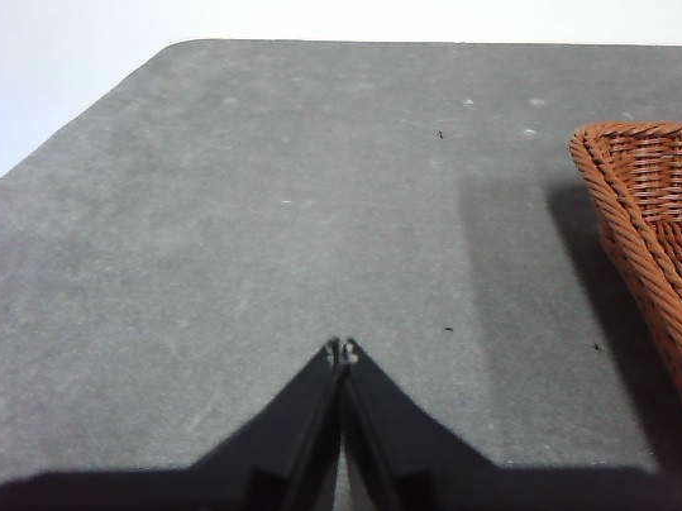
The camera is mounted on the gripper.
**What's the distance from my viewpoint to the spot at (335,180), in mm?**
Approx. 433 millimetres.

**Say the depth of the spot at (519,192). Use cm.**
Approx. 41.4 centimetres.

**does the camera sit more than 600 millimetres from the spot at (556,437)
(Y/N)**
N.

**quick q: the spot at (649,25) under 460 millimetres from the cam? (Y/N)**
N.

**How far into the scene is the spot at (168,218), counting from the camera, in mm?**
Approx. 392 millimetres.

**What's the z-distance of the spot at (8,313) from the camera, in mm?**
Approx. 316 millimetres.

